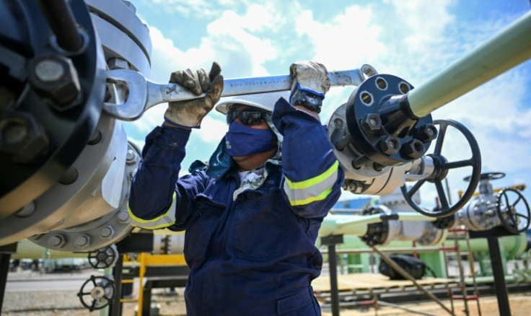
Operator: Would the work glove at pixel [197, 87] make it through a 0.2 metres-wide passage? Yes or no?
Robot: yes
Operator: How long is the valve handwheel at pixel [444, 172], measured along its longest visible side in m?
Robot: 0.37 metres
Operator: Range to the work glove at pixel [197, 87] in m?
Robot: 1.36 metres
